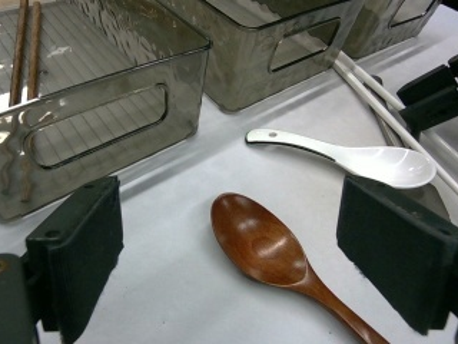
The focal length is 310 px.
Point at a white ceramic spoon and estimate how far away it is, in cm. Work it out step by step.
Pixel: (394, 165)
Opposite edges: (251, 130), (432, 176)
Span in pixels = √((432 - 251)² + (176 - 130)²) = 187 px
Physical span ≈ 13.2 cm
Distance from the camera = focal length · physical span / span in pixels = 310 · 13.2 / 187 = 21.9 cm
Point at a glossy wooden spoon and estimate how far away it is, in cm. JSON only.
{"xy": [259, 244], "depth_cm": 17.6}
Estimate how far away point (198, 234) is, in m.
0.194
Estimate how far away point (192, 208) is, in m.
0.205
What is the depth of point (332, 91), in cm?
30.4
